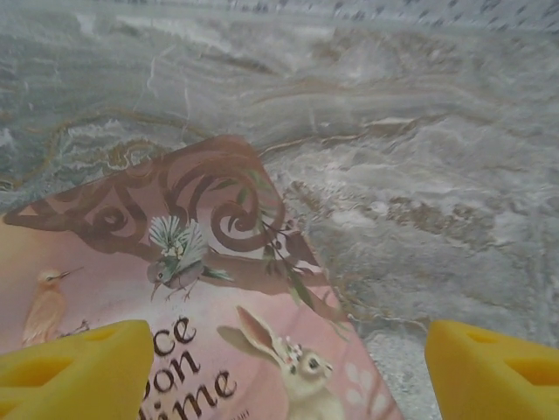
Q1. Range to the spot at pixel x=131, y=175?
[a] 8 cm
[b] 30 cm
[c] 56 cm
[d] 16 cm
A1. [d] 16 cm

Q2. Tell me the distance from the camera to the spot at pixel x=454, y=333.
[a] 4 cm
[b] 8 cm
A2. [b] 8 cm

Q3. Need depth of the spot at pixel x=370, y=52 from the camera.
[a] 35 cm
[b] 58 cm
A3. [a] 35 cm

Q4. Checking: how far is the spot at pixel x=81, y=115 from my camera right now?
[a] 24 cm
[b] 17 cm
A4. [a] 24 cm

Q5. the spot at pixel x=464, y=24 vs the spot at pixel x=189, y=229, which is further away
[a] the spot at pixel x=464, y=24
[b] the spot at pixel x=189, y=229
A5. [a] the spot at pixel x=464, y=24

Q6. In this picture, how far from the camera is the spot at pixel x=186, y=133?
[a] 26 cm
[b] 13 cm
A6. [a] 26 cm

